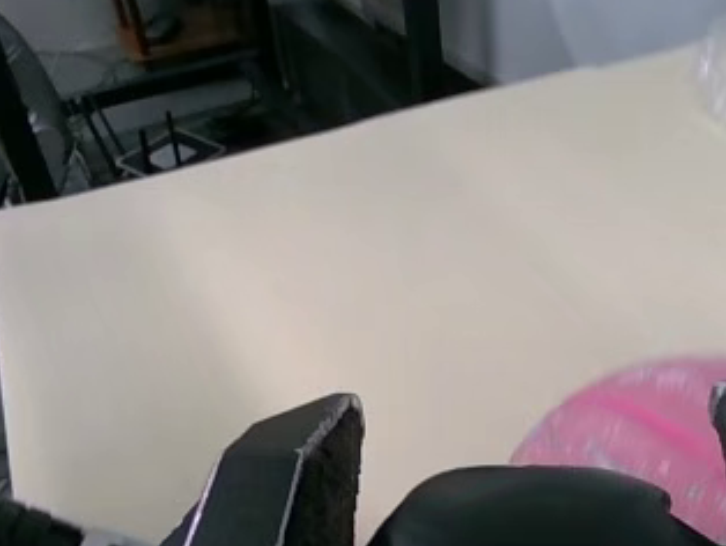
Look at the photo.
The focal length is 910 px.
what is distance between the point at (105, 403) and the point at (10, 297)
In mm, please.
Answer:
168
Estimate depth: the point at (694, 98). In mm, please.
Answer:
873
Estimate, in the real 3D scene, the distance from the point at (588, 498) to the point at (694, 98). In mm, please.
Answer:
871
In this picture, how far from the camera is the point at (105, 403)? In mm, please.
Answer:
582
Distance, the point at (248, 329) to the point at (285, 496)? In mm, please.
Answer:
568
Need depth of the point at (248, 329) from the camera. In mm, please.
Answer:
632
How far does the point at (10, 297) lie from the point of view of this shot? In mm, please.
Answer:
701
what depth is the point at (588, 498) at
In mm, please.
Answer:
78
